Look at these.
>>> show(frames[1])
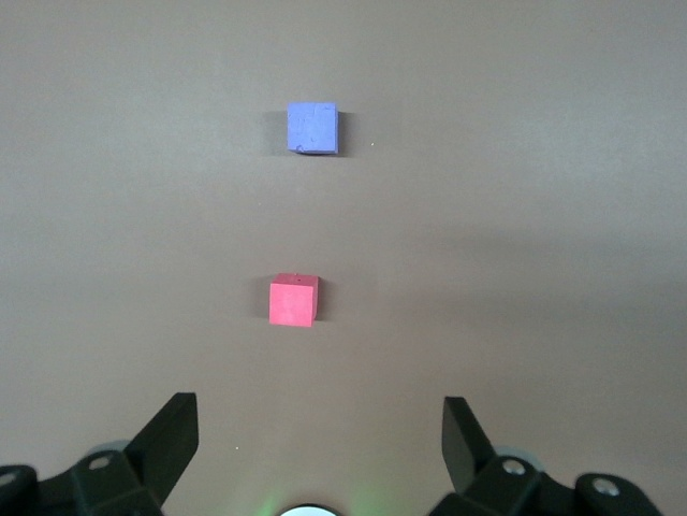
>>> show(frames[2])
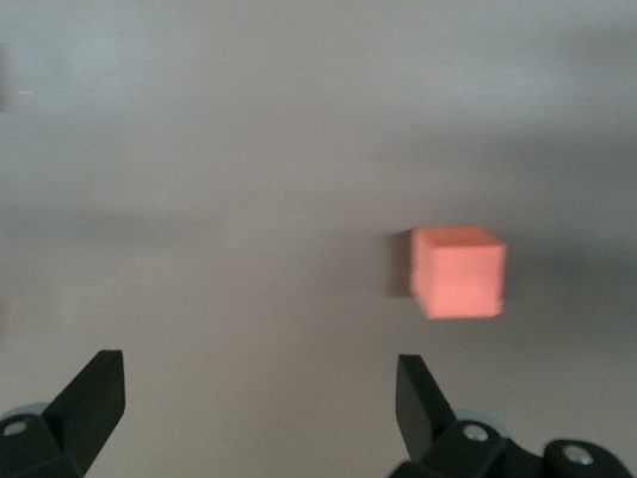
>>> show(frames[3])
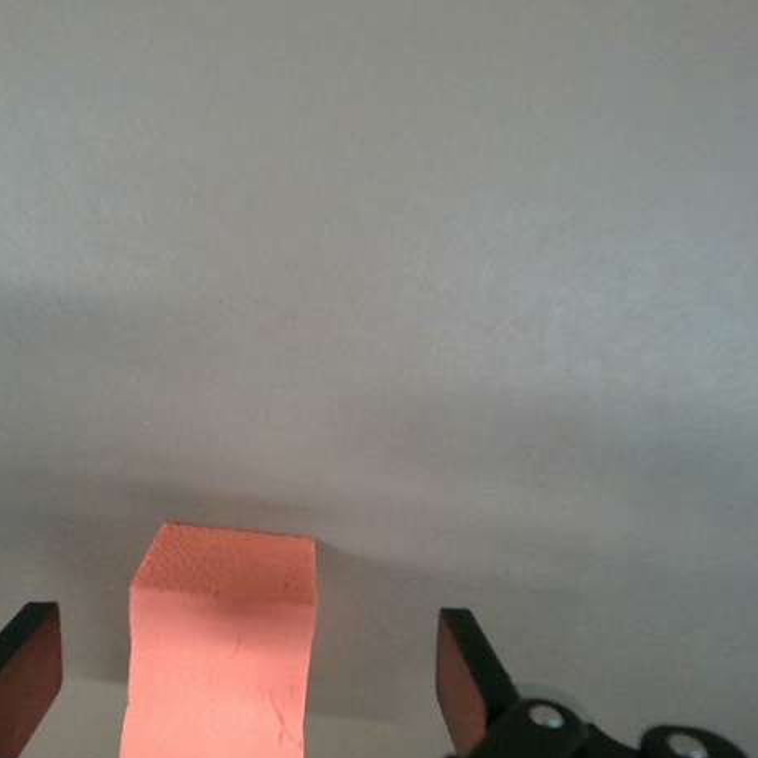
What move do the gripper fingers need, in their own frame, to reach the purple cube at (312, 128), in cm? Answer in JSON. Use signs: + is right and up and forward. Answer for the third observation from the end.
{"right_cm": -3.3, "up_cm": 19.9, "forward_cm": 38.2}

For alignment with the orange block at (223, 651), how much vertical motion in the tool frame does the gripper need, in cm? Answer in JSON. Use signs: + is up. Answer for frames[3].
{"up_cm": -1.4}

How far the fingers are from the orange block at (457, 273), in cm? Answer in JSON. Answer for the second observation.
{"answer_cm": 26.6}

